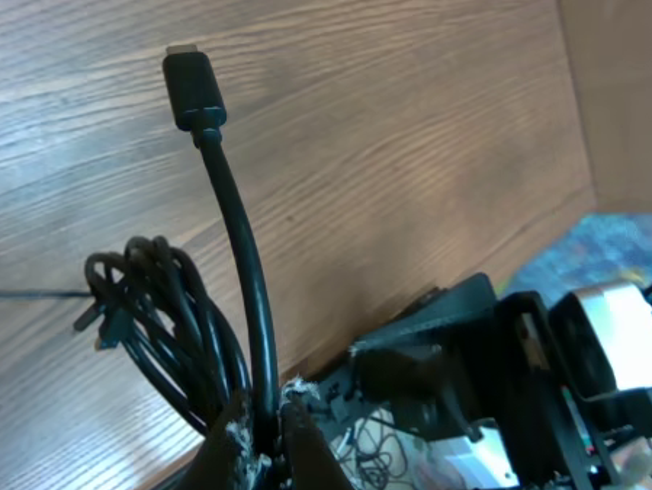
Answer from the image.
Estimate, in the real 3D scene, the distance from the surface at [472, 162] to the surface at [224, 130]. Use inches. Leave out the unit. 14.3
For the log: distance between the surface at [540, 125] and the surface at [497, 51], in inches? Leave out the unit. 5.6
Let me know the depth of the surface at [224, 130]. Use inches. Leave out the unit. 17.8
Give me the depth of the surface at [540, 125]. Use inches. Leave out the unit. 29.6
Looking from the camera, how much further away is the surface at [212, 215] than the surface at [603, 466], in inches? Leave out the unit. 8.6
